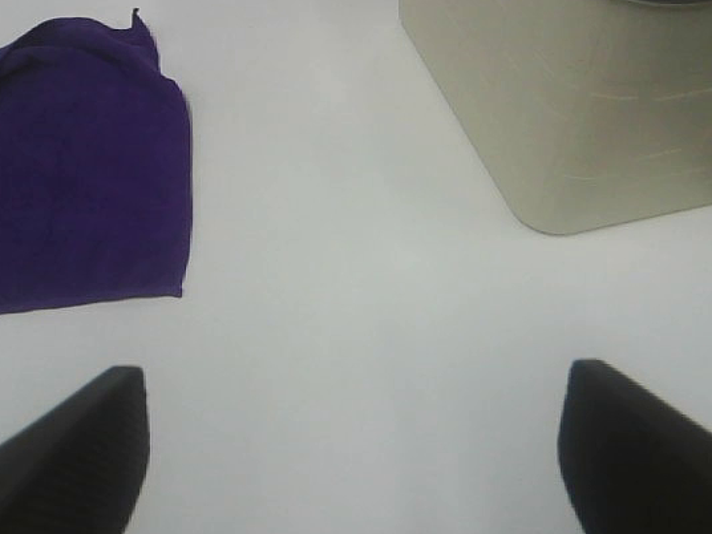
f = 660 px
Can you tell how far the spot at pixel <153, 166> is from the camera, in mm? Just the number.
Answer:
493
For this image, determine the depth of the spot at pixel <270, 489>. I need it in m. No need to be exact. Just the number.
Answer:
0.36
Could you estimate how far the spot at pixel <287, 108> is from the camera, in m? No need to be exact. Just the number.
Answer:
0.55
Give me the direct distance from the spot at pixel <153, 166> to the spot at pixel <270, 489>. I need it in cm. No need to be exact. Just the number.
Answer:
26
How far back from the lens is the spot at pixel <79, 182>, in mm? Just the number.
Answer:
479
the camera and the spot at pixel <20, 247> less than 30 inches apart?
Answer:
Yes.
